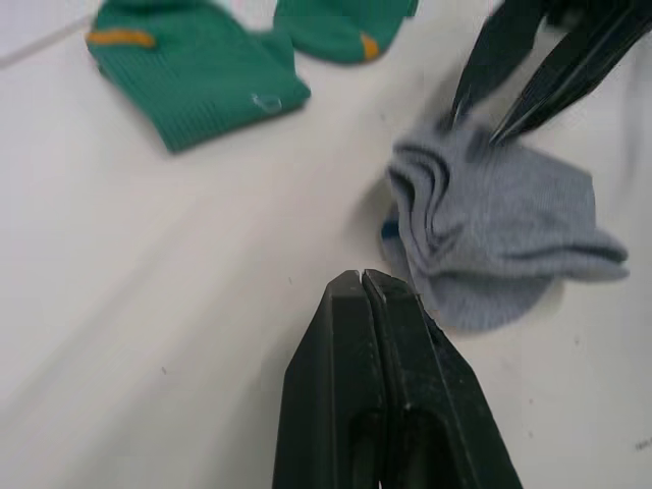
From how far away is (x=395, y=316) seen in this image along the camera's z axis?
6.9 cm

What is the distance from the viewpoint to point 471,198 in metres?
0.142

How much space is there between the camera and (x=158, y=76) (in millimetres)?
214

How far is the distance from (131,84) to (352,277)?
18.5cm

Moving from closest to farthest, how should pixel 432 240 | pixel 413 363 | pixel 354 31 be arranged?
1. pixel 413 363
2. pixel 432 240
3. pixel 354 31

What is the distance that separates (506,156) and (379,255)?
66 mm

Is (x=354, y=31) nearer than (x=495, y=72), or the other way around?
(x=495, y=72)

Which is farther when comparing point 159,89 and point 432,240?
point 159,89

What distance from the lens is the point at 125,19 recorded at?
22.8 centimetres

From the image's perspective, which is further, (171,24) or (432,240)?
(171,24)

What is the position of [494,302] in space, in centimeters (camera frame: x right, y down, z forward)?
(6.3, 2.2, 14.9)

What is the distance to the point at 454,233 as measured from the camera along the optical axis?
0.419ft

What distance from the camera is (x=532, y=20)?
0.506ft

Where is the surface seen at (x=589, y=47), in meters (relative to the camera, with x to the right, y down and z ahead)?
(0.093, -0.069, 0.140)

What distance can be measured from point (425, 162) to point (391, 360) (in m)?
0.099

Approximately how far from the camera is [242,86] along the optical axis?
217mm

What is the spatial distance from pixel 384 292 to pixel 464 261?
0.205ft

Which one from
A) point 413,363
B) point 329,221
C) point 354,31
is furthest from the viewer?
point 354,31

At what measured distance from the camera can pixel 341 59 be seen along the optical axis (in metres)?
0.263

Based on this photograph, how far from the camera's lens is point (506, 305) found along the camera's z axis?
15.0cm

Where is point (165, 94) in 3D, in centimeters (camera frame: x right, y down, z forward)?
(-8.2, -7.7, 20.6)

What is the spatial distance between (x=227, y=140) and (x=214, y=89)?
2.8 centimetres
